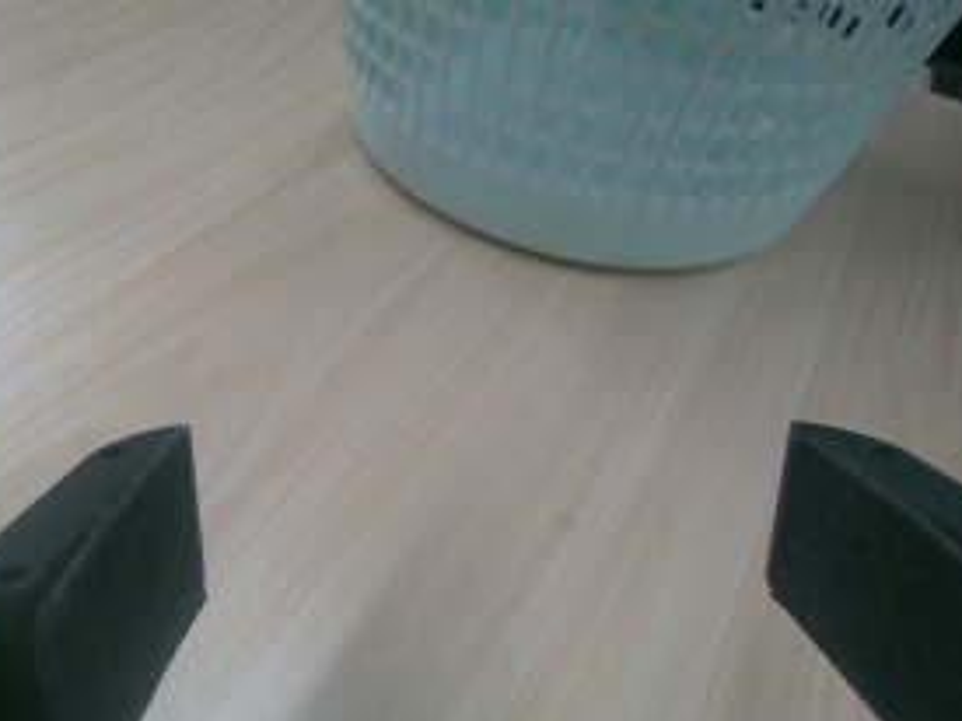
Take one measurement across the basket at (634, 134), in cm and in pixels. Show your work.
Actual size ≈ 16.3 cm
Edges: (358, 134), (869, 134)
Size in pixels = 869 − 358 = 511 px
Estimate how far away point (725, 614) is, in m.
0.178
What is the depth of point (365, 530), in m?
0.180
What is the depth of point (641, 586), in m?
0.180
